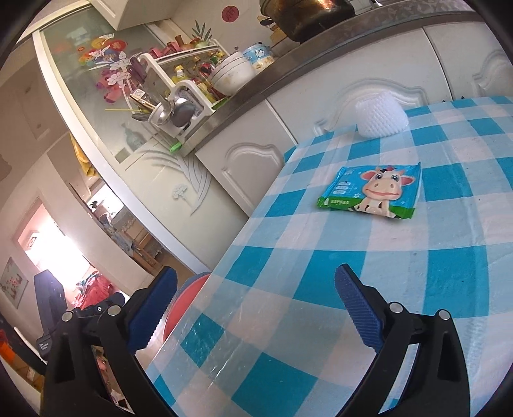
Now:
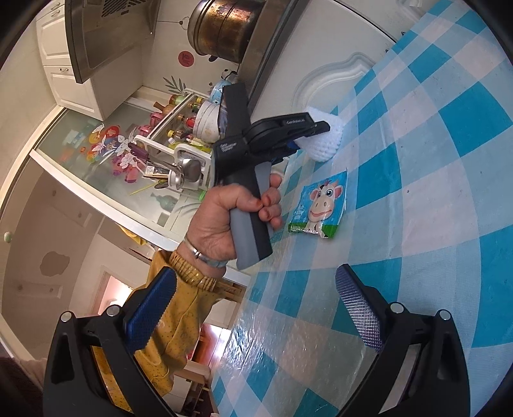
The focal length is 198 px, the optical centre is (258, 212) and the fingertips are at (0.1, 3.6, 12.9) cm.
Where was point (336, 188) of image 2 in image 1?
[403, 176]
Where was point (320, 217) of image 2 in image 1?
[387, 197]
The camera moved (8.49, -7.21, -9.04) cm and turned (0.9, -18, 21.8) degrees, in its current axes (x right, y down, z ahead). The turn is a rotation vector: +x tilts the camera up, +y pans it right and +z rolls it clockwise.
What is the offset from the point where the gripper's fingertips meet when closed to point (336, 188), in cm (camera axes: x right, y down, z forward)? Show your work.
In image 1: (403, 176)
Lens distortion: too large to triangulate
Depth by eye: about 20.2 cm
Right of the camera: about 8.5 cm
Down from the camera: about -2.6 cm
From the fingertips = (right, down, depth) - fingertips = (8.5, -2.6, 20.2) - (0.1, 3.6, 12.9) = (8.4, -6.2, 7.3) cm
Is that point where the fingertips would close? no
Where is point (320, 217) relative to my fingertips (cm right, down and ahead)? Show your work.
In image 1: (387, 197)
Lens distortion: too large to triangulate
Depth by eye: about 20.8 cm
Right of the camera: about 6.8 cm
Down from the camera: about 0.6 cm
From the fingertips = (right, down, depth) - fingertips = (6.8, 0.6, 20.8) - (0.1, 3.6, 12.9) = (6.7, -3.0, 7.9) cm
Is that point where the fingertips would close? no
